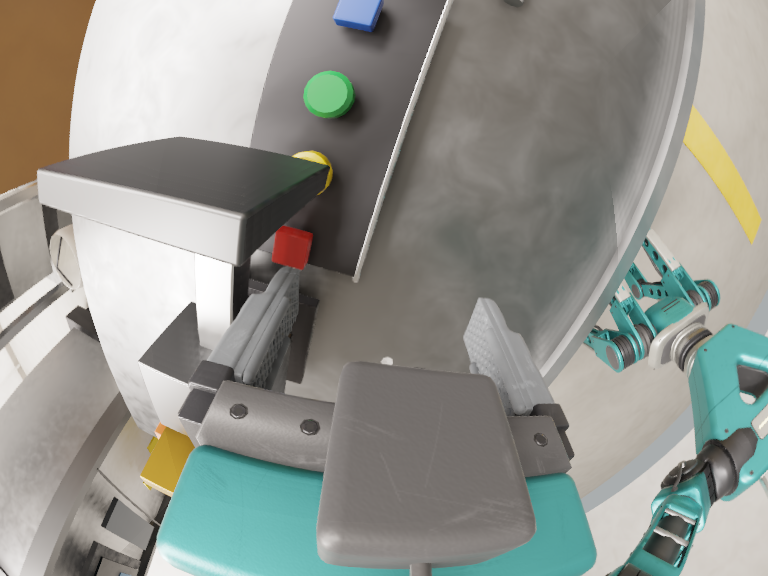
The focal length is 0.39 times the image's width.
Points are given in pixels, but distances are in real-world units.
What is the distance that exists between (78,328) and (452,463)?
2.538m

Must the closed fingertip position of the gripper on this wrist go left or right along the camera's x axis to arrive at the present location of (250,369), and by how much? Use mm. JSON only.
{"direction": "left", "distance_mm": 44}

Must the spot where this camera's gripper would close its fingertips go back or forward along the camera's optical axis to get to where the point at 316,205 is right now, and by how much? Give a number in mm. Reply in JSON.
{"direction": "forward", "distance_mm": 102}

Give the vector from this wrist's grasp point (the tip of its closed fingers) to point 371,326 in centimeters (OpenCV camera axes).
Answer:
(-1.7, 3.7, 20.2)

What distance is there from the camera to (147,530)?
112.1cm

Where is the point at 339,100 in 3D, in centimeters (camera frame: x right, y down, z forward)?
(-3.4, -14.4, 19.6)

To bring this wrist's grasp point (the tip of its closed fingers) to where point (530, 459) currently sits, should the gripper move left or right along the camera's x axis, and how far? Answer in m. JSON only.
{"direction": "right", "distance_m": 0.036}

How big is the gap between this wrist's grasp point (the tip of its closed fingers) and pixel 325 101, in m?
0.165

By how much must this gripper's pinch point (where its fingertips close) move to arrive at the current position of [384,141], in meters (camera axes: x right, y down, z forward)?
(-0.001, -0.133, 0.074)

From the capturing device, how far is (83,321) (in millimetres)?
1338

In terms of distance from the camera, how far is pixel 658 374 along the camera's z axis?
1680 millimetres

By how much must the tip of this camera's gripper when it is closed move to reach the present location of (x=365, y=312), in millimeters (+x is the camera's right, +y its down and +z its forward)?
(-23, 20, 192)

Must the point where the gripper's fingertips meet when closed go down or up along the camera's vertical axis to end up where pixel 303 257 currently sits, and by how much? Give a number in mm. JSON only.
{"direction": "up", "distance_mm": 37}

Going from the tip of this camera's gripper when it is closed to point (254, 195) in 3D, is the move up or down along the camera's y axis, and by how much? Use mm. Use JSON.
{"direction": "up", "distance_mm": 41}

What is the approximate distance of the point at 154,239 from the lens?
81 mm

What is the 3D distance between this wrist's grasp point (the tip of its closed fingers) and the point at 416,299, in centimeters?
18.6

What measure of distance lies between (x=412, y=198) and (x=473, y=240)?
0.079m

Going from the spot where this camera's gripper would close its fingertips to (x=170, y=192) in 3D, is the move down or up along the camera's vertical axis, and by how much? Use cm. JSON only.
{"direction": "up", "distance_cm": 4.0}

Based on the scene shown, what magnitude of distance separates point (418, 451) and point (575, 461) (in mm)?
3485

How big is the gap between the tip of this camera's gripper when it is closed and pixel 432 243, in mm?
166
